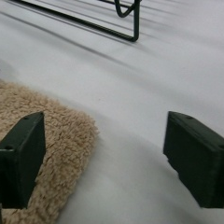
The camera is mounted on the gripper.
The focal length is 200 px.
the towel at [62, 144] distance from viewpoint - 10.9 cm
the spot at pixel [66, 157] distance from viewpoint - 10.4 cm
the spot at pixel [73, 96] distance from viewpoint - 15.8 cm
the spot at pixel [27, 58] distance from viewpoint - 18.7 cm
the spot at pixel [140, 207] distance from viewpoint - 11.3 cm
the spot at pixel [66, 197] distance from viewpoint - 11.4 cm
